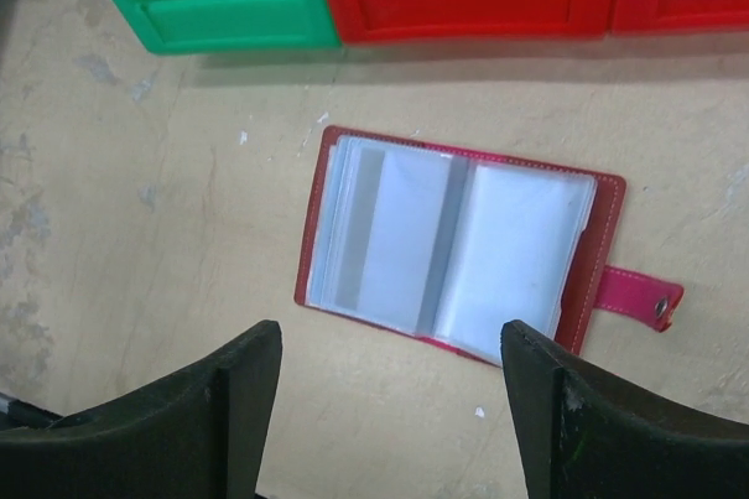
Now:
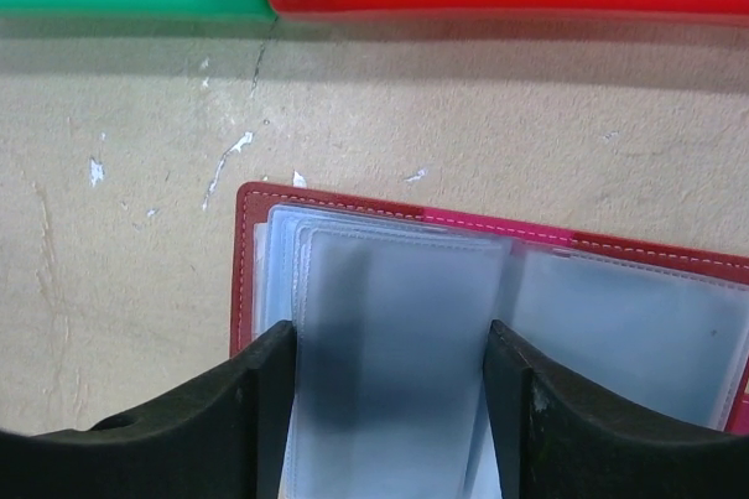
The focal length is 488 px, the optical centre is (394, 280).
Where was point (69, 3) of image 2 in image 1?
[250, 42]
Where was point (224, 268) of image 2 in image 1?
[306, 190]
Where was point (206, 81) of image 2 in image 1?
[307, 86]
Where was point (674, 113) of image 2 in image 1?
[553, 94]
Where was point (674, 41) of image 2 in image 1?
[551, 56]
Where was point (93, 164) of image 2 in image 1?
[243, 132]
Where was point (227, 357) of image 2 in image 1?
[301, 247]
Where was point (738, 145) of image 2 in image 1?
[591, 111]
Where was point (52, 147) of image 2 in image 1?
[222, 124]
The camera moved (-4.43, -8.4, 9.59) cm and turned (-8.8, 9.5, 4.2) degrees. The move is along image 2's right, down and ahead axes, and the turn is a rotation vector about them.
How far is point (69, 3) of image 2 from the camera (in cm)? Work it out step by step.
Match in image 1: (250, 42)
Lens distortion: small
Corrected for the turn = (250, 42) rotated by (8.8, -9.5, -4.2) degrees = (113, -65)
Shift in y = -65 − 3 = -68 px
Pixels from centre = -65 − 280 = -345 px
Depth = (focal length × move down − pixels from centre × move ahead) ÷ shift = (488 × (-8.4) − (-345) × 9.59) ÷ (-68) = (-4099.2 − (-3308.55)) ÷ (-68) = -790.65 ÷ (-68) = 11.6 cm
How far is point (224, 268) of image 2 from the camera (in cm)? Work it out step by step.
Match in image 1: (306, 190)
Lens distortion: small
Corrected for the turn = (306, 190) rotated by (8.8, -9.5, -4.2) degrees = (203, 114)
Shift in y = 114 − 268 = -154 px
Pixels from centre = 114 − 280 = -166 px
Depth = (focal length × move down − pixels from centre × move ahead) ÷ shift = (488 × (-8.4) − (-166) × 9.59) ÷ (-154) = (-4099.2 − (-1591.94)) ÷ (-154) = -2507.26 ÷ (-154) = 16.3 cm
